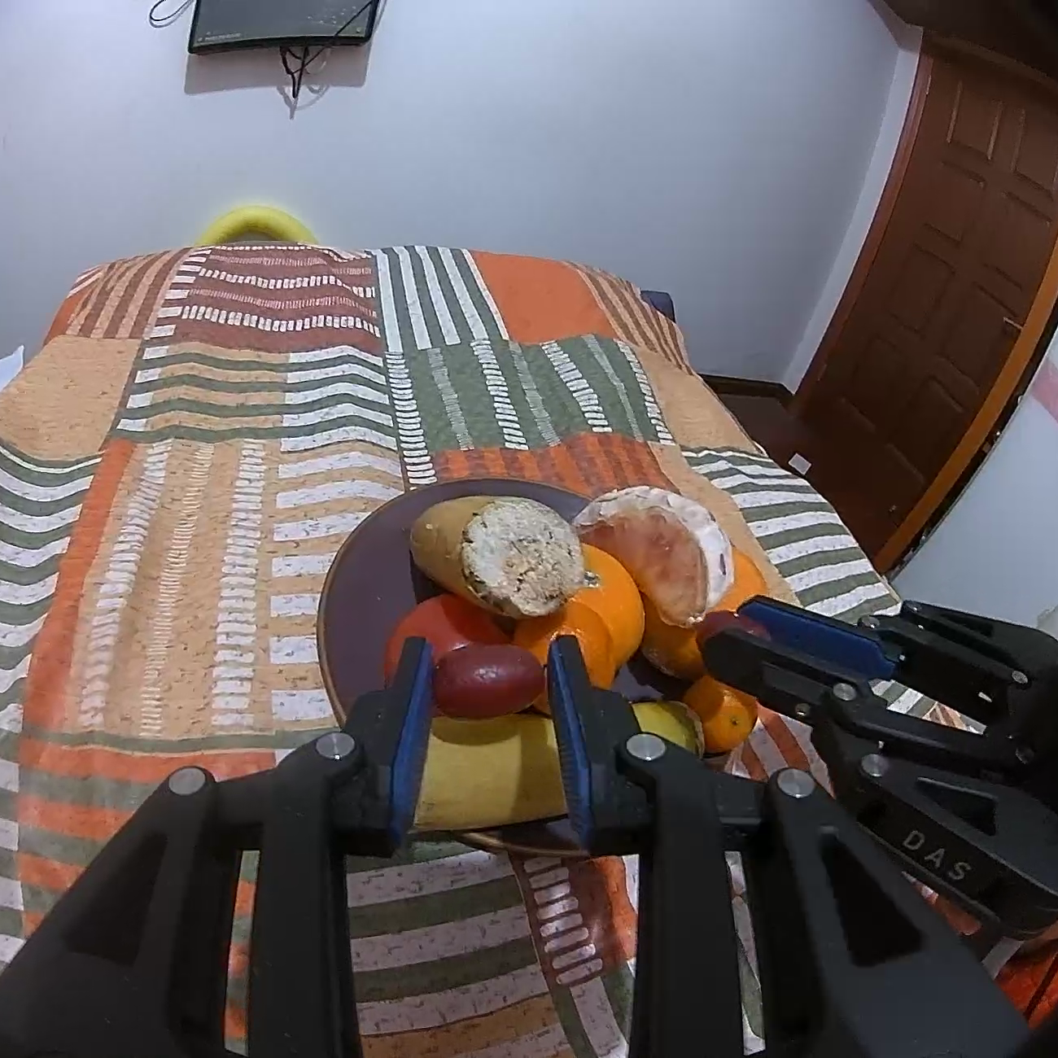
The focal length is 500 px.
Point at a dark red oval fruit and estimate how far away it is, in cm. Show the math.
Pixel: (478, 681)
Opposite edges: (489, 644), (489, 717)
Apparent span = 717 - 644 = 73 px
Physical span ≈ 1.8 cm
Depth = focal length · physical span / apparent span = 500 · 1.8 / 73 = 12.3 cm
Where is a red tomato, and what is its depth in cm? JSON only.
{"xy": [452, 622], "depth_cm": 16.1}
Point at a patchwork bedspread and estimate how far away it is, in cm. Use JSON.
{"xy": [85, 615], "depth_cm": 16.1}
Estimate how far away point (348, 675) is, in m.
0.170
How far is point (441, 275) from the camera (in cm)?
46.4
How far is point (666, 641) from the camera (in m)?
0.195
